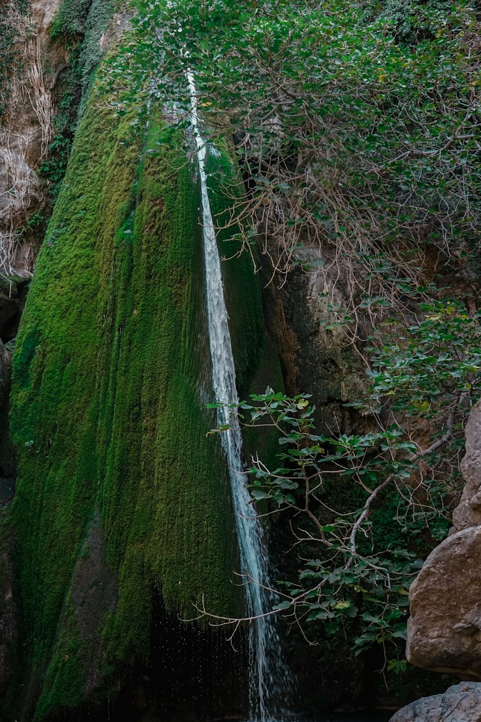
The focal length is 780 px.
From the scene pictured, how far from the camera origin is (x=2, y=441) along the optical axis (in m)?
8.60

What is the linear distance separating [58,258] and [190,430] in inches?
121

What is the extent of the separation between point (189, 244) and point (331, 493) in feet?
10.4

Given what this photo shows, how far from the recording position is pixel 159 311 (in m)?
8.37

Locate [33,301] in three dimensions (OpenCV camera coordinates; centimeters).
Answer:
(-244, -69, 921)

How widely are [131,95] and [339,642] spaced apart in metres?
6.21

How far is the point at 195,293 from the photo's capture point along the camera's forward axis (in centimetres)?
845

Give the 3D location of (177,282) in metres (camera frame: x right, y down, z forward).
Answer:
(-0.68, -0.84, 8.46)

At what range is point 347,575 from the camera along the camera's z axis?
632cm

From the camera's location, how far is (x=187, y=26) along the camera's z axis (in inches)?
328

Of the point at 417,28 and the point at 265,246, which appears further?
the point at 417,28

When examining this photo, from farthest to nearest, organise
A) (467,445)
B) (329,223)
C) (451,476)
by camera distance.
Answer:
(329,223) > (451,476) > (467,445)

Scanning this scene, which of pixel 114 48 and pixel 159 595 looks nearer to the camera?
pixel 159 595

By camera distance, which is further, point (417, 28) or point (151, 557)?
point (417, 28)

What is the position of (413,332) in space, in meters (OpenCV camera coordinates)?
(1.63, -0.27, 7.36)

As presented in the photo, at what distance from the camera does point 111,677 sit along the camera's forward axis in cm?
678

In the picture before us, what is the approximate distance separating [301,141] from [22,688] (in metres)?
6.19

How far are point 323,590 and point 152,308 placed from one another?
3.40 m

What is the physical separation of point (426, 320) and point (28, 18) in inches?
355

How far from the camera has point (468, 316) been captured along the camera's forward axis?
7.36m

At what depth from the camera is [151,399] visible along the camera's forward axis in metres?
7.88

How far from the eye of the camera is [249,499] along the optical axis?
25.5 feet

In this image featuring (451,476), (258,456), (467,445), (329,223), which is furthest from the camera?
(329,223)
